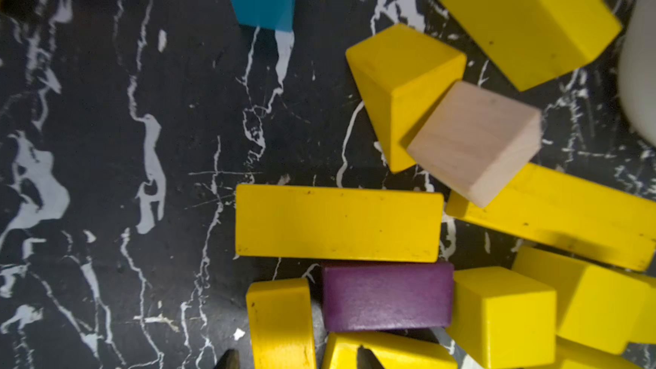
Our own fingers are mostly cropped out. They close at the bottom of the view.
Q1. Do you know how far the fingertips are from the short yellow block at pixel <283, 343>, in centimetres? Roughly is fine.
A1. About 2 cm from the short yellow block at pixel <283, 343>.

